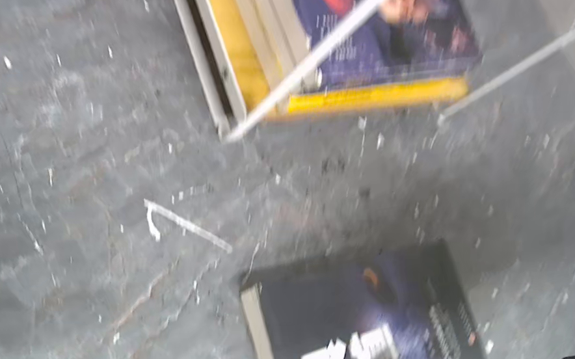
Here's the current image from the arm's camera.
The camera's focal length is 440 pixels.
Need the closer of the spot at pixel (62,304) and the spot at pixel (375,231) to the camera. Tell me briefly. The spot at pixel (62,304) is closer.
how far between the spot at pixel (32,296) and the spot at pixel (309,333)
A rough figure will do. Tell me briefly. Roughly 178 mm in a straight line.
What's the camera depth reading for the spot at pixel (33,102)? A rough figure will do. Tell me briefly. The depth is 255 mm.
